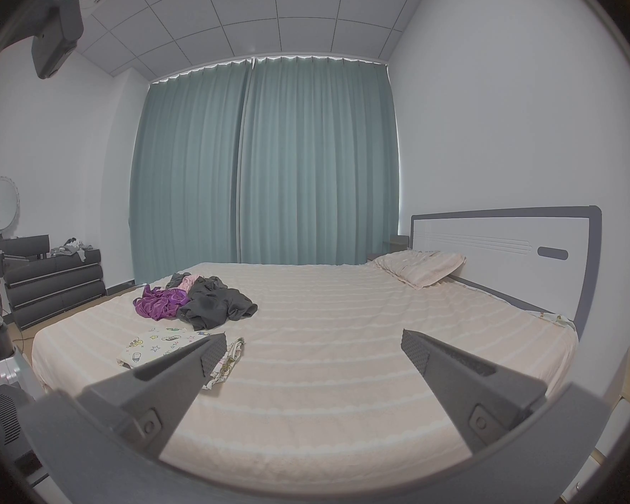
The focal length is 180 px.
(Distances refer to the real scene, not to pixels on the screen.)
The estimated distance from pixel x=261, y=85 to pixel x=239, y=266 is 2.0 m.
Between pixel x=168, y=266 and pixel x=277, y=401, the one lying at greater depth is pixel x=168, y=266.
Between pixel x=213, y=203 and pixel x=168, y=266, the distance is 1.0 m.
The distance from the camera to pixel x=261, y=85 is 1.6 m.
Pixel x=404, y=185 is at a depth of 1.8 m.
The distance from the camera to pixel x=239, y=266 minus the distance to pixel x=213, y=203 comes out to -0.3 m.
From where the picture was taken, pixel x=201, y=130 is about 1.6 m away.
